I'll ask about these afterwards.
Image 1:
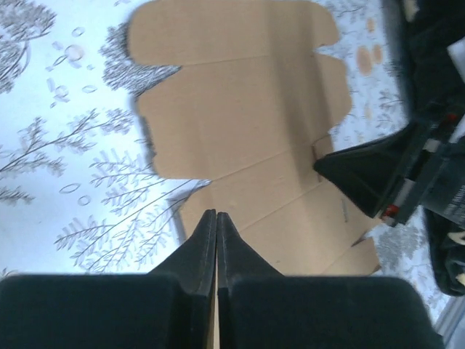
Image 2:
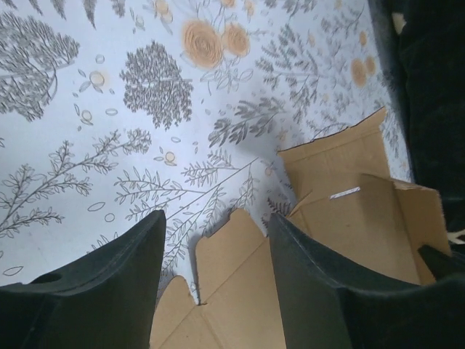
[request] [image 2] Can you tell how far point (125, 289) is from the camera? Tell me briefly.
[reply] The depth is 86 mm.
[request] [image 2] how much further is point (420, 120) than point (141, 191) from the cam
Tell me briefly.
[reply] The gap is 265 mm.
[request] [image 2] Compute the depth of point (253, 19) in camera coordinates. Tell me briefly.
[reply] Around 302 mm.
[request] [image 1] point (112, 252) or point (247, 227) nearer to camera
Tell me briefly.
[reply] Point (112, 252) is in front.
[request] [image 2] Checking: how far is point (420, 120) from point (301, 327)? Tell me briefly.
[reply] Just about 491 mm.
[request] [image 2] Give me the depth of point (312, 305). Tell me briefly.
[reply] Point (312, 305) sits about 80 mm away.
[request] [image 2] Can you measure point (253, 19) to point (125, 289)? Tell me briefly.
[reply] My estimate is 287 mm.
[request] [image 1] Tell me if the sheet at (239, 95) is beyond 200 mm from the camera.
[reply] yes
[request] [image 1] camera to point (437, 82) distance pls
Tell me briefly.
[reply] It's roughly 435 mm from the lens.
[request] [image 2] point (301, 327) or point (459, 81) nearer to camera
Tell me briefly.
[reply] Point (301, 327) is nearer.
